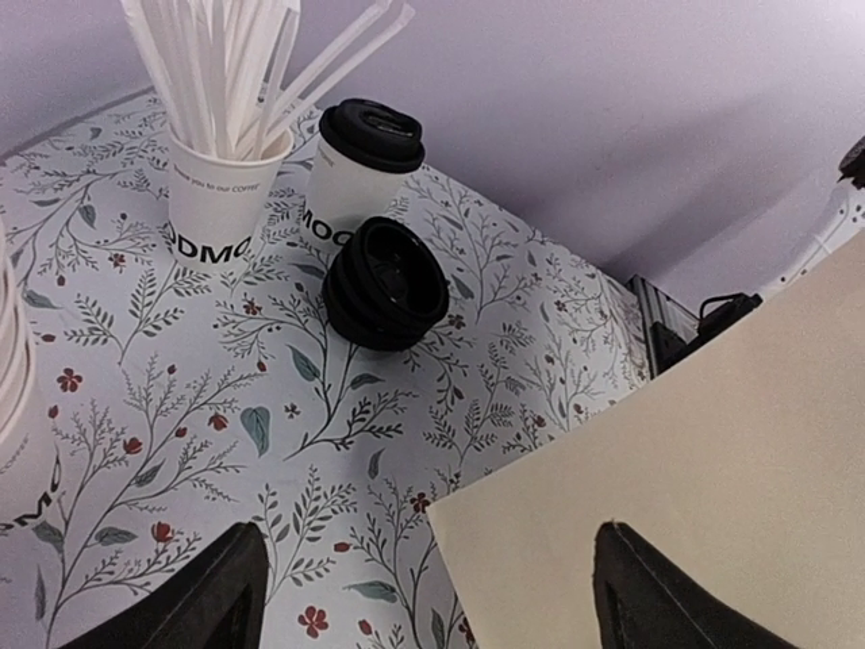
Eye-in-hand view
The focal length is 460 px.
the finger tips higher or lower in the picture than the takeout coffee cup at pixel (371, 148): Lower
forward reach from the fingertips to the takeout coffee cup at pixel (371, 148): 27.8 cm
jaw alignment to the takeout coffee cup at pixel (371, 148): Left 4.3 cm; up 6.2 cm
